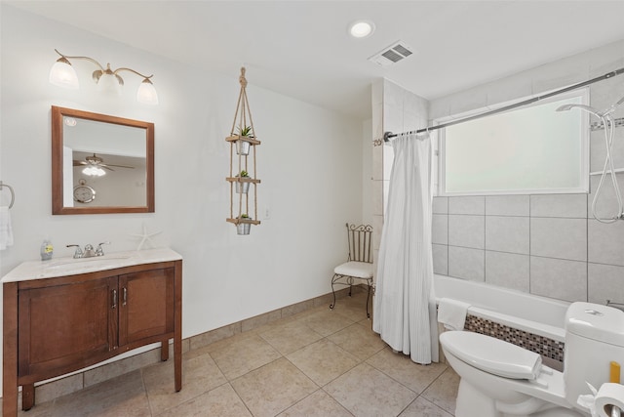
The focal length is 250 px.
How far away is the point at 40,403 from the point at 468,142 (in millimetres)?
4078

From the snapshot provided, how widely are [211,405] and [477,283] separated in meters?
2.45

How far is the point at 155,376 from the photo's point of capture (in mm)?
1844

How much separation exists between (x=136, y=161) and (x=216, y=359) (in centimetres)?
168

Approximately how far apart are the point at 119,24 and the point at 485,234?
3.46 m

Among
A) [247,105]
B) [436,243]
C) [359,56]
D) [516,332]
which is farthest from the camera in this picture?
[436,243]

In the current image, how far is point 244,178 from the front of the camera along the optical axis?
2.12 meters

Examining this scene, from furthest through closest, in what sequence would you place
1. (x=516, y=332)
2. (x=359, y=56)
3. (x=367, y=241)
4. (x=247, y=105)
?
(x=367, y=241) → (x=247, y=105) → (x=359, y=56) → (x=516, y=332)

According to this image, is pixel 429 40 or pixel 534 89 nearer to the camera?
pixel 429 40

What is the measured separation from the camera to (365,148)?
365 centimetres

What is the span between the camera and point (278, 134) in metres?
2.72

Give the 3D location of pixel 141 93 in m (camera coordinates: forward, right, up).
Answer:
(1.87, -1.27, 0.86)

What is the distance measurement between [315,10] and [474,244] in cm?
251

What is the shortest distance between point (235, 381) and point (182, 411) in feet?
1.17

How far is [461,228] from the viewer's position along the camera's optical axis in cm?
268

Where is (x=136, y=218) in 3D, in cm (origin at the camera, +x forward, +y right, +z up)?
(194, -135, -7)

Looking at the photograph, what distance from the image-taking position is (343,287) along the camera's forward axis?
11.2 feet

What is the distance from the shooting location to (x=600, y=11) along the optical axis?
157cm

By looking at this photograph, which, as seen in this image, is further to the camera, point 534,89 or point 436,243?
point 436,243

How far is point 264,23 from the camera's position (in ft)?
5.48

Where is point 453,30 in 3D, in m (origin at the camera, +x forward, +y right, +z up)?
(1.76, 0.99, 1.24)

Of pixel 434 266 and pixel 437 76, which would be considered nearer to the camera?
pixel 437 76

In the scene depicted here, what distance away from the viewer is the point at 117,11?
1.57 metres
